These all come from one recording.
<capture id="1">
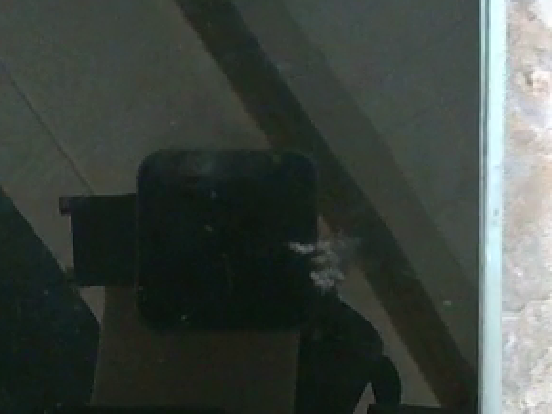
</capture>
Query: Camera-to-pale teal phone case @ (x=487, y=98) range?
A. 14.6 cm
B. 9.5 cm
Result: B
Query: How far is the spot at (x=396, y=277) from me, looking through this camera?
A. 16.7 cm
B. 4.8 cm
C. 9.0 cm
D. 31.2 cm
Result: C
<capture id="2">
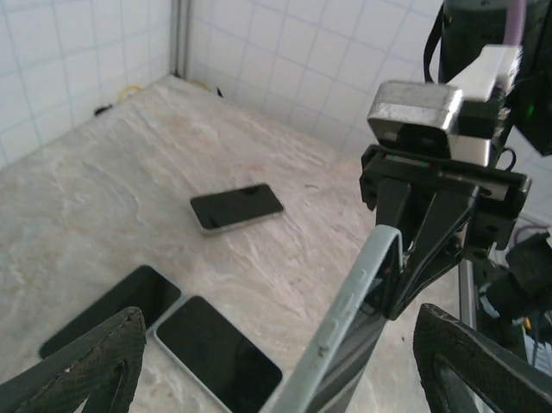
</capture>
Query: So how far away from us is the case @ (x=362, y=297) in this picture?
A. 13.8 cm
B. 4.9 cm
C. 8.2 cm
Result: A
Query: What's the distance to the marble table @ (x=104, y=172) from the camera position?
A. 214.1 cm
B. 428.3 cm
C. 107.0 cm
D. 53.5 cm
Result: D
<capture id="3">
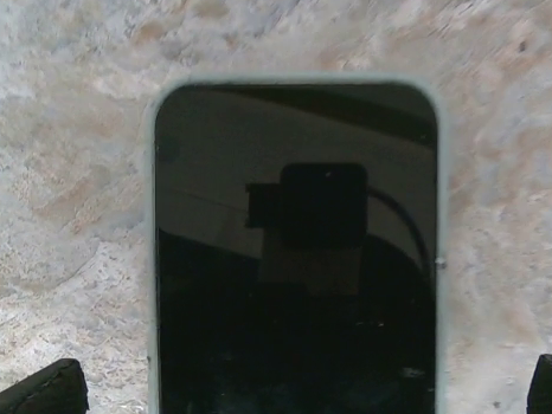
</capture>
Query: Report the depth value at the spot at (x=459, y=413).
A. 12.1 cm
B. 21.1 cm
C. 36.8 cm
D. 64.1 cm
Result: A
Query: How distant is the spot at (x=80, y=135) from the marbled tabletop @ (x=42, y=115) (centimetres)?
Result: 1.2 cm.
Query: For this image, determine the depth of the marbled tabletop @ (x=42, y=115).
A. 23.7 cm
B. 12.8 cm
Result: B
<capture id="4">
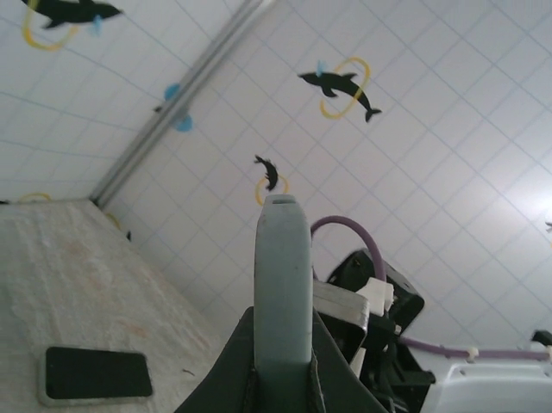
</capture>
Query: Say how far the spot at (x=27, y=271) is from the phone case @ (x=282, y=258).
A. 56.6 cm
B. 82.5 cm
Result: A
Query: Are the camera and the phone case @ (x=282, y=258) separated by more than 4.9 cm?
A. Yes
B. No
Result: A
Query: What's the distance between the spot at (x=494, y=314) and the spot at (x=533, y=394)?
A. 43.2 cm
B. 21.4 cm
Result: A
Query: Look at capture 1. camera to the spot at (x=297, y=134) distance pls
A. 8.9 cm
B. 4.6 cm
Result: A
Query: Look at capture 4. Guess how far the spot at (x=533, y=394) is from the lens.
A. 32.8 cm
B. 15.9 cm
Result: A
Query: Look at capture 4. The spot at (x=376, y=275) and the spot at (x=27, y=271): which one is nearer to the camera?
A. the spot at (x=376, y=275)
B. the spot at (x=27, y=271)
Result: A
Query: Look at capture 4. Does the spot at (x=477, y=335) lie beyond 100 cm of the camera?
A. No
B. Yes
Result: A
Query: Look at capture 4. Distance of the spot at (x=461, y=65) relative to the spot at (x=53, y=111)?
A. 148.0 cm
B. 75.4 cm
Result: B
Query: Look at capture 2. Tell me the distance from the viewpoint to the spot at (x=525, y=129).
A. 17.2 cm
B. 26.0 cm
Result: B
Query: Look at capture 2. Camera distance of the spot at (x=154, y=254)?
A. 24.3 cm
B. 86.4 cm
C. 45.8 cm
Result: C
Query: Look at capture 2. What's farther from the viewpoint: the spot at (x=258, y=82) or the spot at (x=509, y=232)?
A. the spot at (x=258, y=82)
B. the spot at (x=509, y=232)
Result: A
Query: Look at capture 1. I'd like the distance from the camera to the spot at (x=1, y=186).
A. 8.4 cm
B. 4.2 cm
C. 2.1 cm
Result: A
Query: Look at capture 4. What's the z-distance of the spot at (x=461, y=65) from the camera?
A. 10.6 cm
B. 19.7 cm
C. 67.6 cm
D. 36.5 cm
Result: C
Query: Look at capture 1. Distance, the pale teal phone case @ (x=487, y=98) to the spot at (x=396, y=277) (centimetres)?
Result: 2.4 cm.
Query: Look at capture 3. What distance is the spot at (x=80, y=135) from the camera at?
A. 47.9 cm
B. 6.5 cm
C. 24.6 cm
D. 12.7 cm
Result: D
